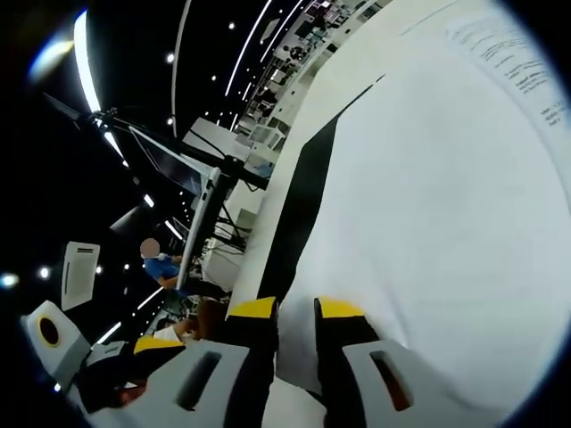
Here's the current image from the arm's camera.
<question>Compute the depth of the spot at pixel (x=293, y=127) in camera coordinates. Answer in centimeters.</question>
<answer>53.9 cm</answer>
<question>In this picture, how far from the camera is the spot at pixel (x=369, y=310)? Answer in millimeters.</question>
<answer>82 mm</answer>
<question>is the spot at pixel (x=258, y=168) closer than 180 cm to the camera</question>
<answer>no</answer>
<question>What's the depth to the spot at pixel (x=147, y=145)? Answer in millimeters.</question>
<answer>330 mm</answer>
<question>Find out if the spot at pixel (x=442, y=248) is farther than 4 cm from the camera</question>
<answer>yes</answer>
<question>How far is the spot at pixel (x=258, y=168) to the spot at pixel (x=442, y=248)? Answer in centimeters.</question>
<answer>407.0 cm</answer>
